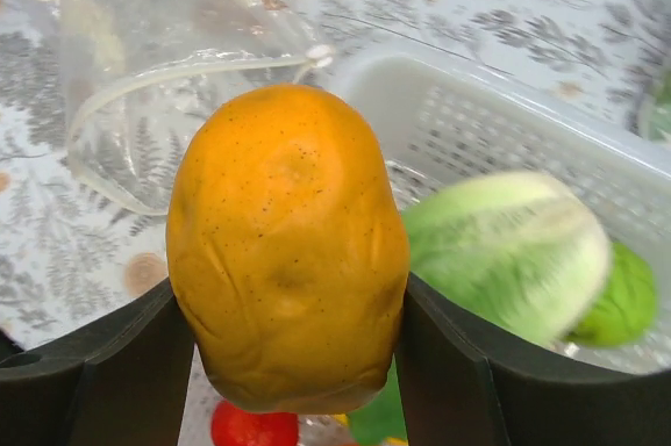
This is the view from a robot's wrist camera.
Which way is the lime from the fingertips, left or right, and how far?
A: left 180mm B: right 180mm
B: right 180mm
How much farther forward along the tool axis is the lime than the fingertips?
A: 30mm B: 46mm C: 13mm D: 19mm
B: 46mm
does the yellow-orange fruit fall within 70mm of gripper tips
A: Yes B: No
A: Yes
